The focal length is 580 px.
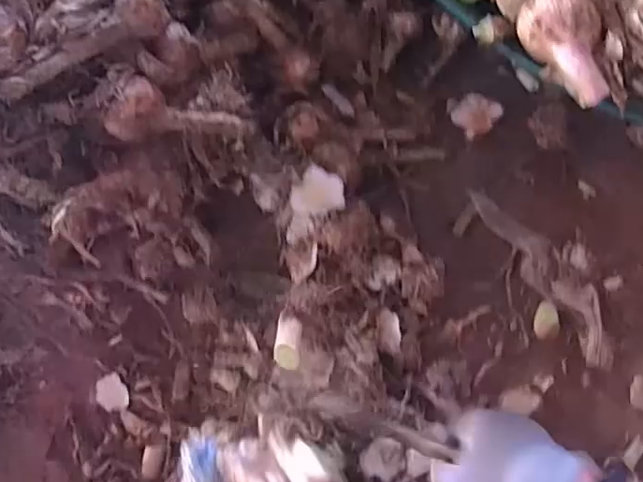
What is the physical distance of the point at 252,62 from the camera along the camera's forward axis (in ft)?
1.863

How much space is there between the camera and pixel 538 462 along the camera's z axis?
366 millimetres

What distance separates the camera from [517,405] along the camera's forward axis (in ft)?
1.637

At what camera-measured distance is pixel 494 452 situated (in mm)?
387

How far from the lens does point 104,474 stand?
1.875ft

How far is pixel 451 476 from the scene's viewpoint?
39.3 centimetres

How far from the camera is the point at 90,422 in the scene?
0.607m

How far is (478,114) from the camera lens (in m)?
0.544

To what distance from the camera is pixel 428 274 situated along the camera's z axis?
51.0 centimetres
